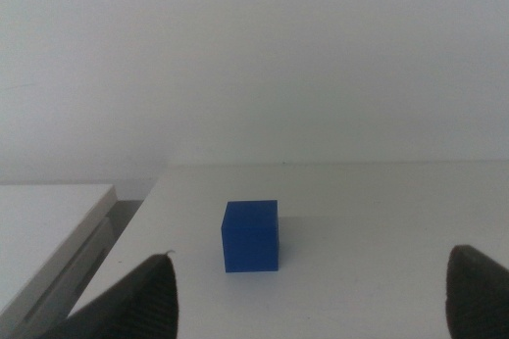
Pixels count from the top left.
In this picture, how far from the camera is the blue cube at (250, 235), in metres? Approx. 0.41 metres
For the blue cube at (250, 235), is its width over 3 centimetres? Yes
